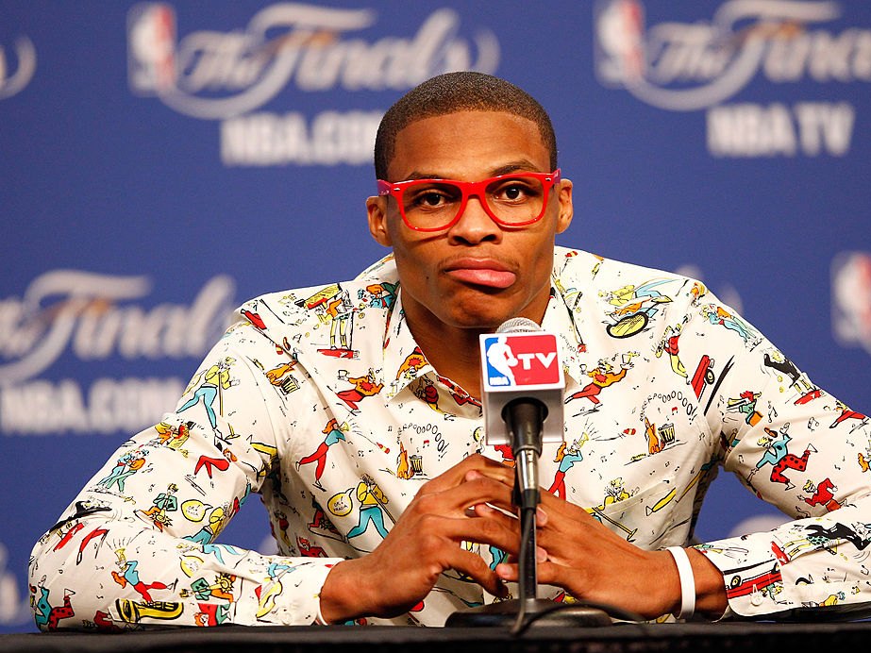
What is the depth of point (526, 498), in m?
5.702
